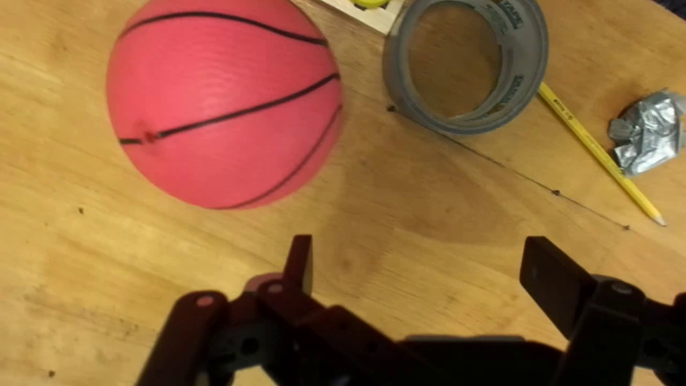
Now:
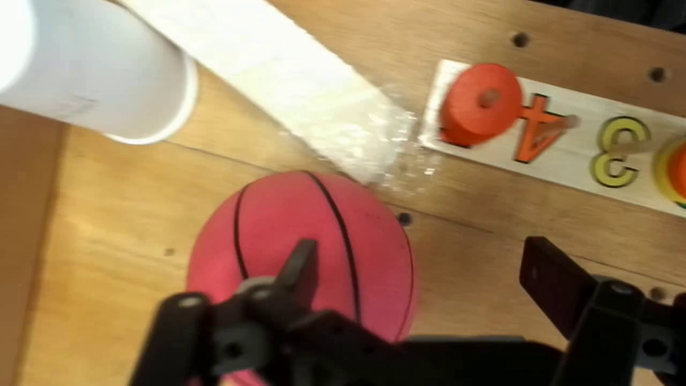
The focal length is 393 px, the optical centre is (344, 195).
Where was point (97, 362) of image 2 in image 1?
out of view
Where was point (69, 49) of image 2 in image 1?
out of view
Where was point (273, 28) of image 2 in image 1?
out of view
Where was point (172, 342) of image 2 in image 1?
on the gripper
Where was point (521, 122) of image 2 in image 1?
out of view
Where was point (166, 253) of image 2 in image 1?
out of view
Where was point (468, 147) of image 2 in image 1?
out of view
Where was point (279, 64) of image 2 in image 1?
out of view
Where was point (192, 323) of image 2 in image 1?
on the gripper
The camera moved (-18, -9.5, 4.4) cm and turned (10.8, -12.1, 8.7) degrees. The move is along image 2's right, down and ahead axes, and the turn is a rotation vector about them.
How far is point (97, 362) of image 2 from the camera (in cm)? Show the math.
In image 1: out of view, so can't triangulate
Estimated depth ≈ 28.4 cm
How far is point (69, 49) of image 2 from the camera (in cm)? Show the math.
In image 1: out of view, so can't triangulate
Estimated depth ≈ 18.0 cm
